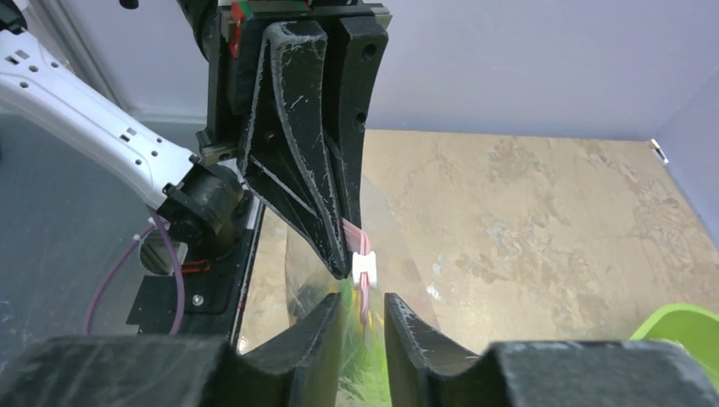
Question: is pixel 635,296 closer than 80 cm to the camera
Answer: Yes.

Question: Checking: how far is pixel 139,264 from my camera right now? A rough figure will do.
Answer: Seen from the camera, pixel 139,264 lies at a depth of 50 cm.

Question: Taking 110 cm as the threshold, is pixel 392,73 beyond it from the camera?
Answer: No.

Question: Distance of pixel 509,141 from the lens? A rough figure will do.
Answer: In this image, the depth of pixel 509,141 is roughly 69 cm.

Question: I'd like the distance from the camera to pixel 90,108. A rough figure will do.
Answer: From where the picture was taken, pixel 90,108 is about 36 cm away.

